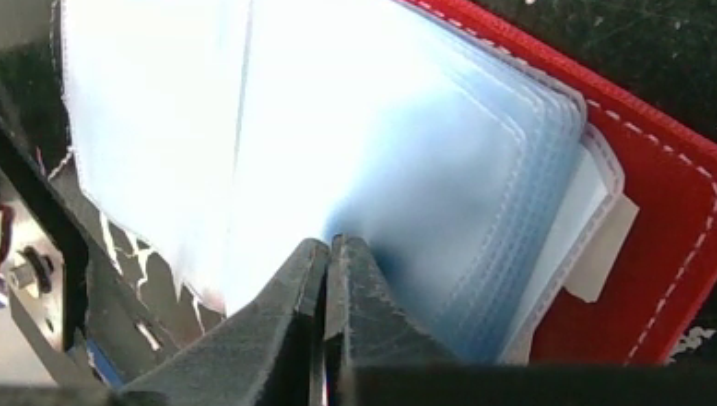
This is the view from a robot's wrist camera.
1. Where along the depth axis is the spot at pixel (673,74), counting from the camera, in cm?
Roughly 9.8cm.
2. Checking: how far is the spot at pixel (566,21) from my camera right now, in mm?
It's roughly 105mm from the lens.
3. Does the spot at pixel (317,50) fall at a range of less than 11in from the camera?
yes
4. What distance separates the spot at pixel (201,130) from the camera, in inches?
Around 6.5in.
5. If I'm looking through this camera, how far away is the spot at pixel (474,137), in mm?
Close to 114mm.
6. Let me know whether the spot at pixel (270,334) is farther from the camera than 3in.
yes
